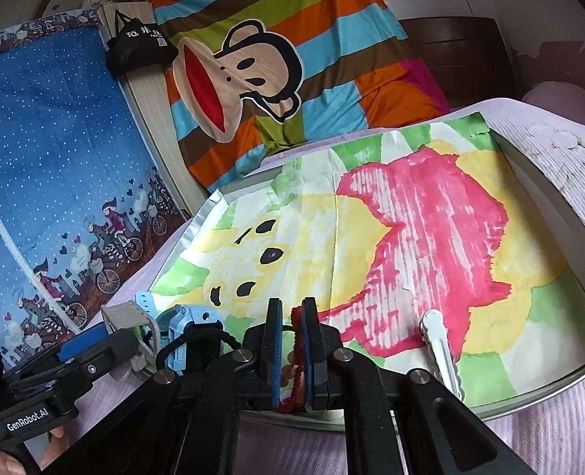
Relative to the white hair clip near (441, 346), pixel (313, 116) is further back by 91 centimeters.
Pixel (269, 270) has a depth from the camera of 22 centimeters.
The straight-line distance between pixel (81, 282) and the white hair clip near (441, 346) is 95 centimeters.
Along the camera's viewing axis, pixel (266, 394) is 6 centimeters out.
